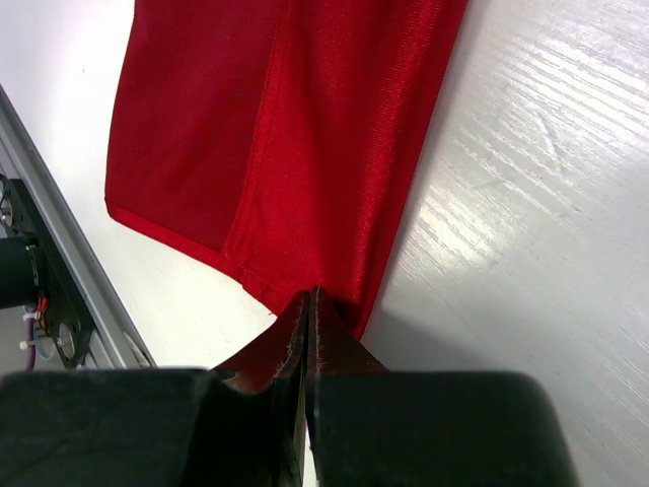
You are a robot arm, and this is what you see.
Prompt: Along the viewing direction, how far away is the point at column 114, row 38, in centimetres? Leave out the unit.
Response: 22.5

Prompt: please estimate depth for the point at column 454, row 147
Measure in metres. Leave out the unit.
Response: 0.114

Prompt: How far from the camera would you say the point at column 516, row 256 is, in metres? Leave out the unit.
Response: 0.108

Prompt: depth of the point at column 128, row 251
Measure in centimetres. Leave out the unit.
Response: 24.7

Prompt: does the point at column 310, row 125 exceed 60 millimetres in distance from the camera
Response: yes

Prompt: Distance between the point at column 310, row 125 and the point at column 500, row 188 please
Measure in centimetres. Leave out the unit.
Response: 6.7

